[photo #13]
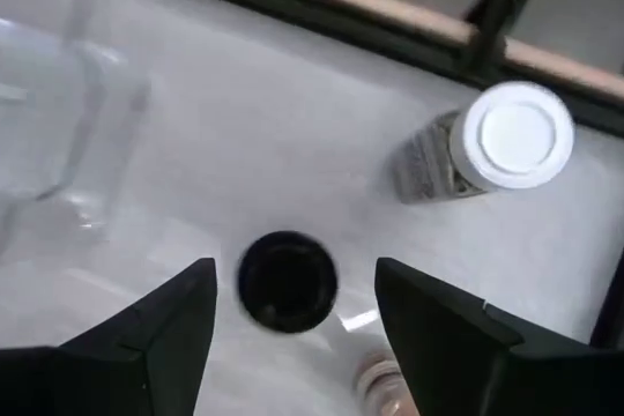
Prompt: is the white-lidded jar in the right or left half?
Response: Right

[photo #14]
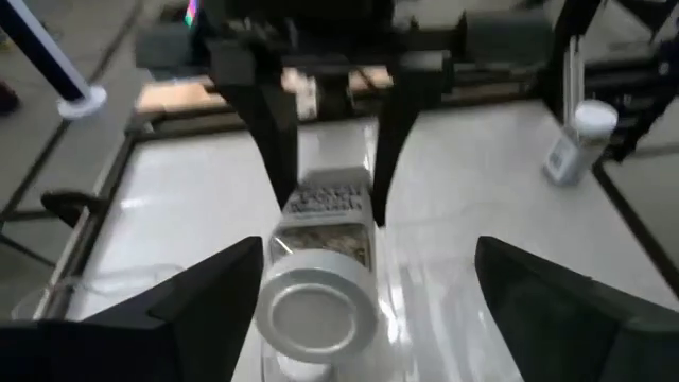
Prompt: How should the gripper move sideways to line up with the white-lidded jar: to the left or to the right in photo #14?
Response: Right

